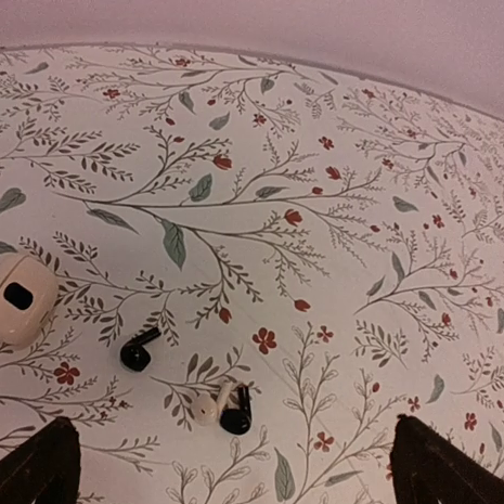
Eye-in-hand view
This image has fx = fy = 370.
### To keep clear of the black earbud located at (136,358), should the operator jog the gripper to the left or right, as seen in the camera image?
right

### Would nudging the camera rightward bring the black earbud located at (136,358) closer to the middle of the view?
no

